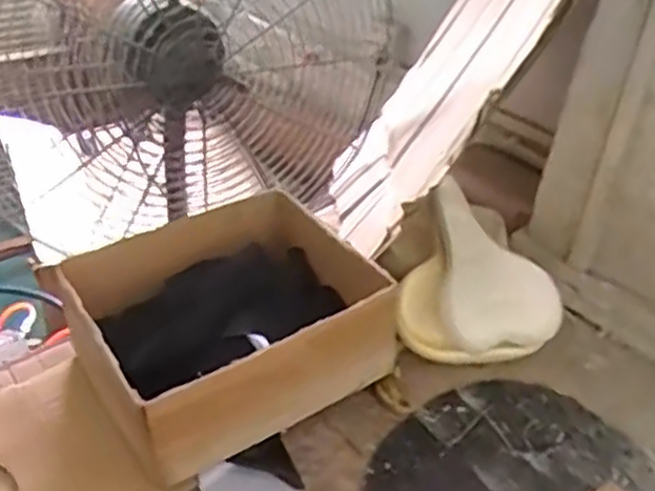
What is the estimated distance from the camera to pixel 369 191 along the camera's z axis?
1.221 m

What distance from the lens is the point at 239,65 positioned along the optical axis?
1.119 meters

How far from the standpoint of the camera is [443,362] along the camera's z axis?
0.977 meters

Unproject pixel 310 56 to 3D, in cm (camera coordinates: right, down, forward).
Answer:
(-2.6, -28.8, 117.3)

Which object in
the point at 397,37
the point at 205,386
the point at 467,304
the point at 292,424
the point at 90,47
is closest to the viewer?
the point at 205,386

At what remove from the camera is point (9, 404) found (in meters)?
0.918

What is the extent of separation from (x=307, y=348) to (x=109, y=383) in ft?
0.694

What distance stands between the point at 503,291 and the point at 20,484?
2.039ft

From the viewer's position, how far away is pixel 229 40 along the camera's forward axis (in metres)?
1.143

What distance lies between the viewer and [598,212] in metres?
1.061

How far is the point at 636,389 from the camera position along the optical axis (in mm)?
1008

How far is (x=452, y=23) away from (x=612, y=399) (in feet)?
2.130

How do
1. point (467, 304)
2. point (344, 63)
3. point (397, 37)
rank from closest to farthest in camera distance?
point (467, 304)
point (344, 63)
point (397, 37)

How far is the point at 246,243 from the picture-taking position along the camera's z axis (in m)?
1.030

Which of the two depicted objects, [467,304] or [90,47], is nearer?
[467,304]

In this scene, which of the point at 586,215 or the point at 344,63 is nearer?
the point at 586,215

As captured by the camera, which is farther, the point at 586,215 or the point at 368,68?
the point at 368,68

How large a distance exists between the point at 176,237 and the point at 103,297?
12.0 centimetres

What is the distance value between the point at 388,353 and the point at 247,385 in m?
0.194

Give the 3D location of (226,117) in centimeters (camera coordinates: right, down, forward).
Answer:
(-15.6, -19.8, 118.5)

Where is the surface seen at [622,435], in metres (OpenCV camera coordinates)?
(0.354, 0.228, 0.927)

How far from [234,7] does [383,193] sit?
1.140 ft

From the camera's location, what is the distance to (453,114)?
110.9cm
